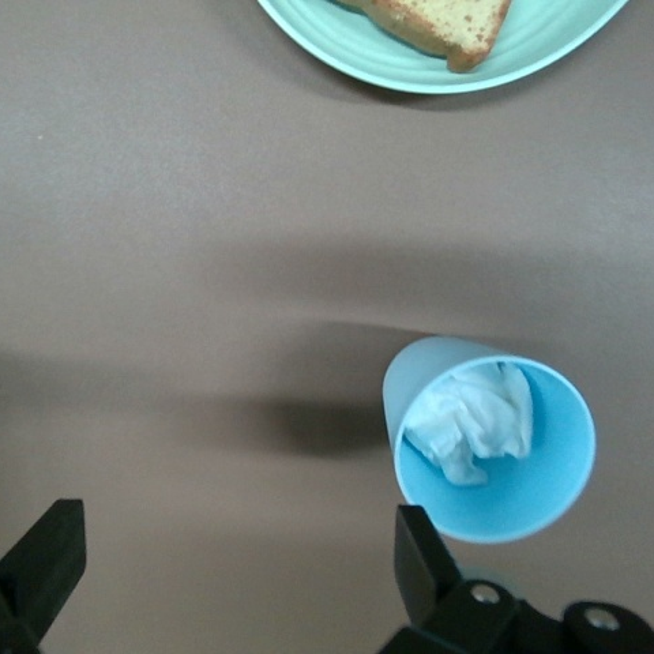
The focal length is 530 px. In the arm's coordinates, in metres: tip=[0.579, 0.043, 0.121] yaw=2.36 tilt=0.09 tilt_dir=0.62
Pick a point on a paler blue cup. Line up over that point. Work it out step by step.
Paler blue cup: at (529, 491)
Going straight down, the gripper lands at: (258, 407)
Error right in the image ≈ 0.119 m
Error up in the image ≈ -0.019 m
Image right, in the arm's axes = (cos(yaw), sin(yaw)) = (cos(2.36), sin(2.36)) = (-0.710, 0.704)
Image up, in the arm's axes = (-sin(yaw), cos(yaw)) = (-0.704, -0.710)
Move = error right · image right + error up · image up = 0.119 · (-0.710, 0.704) + (-0.019) · (-0.704, -0.710) = (-0.071, 0.097) m
New position = tip + move = (0.579, 0.043) + (-0.071, 0.097) = (0.508, 0.140) m
Distance to move = √((-0.071)² + 0.097²) = 0.120 m
Lined up to begin with (within 0.02 m)? 0.120 ≥ 0.02, so no
